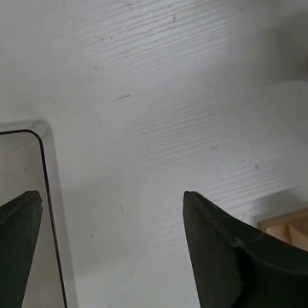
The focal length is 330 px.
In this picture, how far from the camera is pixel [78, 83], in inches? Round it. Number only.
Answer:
10
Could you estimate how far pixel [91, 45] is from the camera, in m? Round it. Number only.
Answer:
0.24
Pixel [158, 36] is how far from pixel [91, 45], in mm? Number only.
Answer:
49
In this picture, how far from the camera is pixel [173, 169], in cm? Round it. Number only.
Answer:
27
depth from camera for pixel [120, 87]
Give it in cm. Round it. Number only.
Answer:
25
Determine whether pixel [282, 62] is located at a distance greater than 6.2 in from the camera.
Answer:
yes
